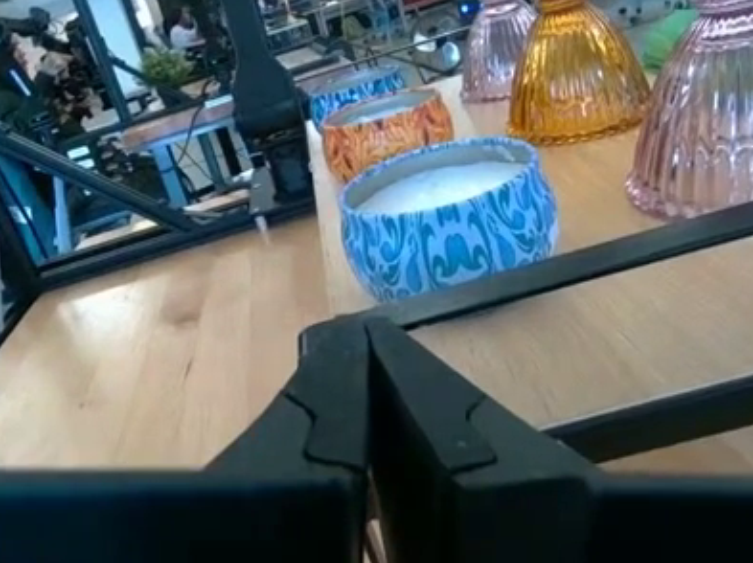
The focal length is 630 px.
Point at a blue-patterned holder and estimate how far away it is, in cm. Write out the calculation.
Location: (430, 249)
Endpoints: (342, 243), (549, 184)
Span in pixels = √((549 − 342)² + (243 − 184)²) = 215 px
True span ≈ 5.7 cm
Distance from the camera = focal length × true span ÷ span in pixels = 630 × 5.7 ÷ 215 = 16.7 cm
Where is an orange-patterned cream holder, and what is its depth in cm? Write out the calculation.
Location: (399, 123)
Endpoints: (324, 152), (443, 104)
Span in pixels = √((443 − 324)² + (152 − 104)²) = 128 px
True span ≈ 5.8 cm
Distance from the camera = focal length × true span ÷ span in pixels = 630 × 5.8 ÷ 128 = 28.5 cm
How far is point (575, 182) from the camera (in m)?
0.239
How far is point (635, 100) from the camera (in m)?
0.274
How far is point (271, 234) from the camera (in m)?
0.721
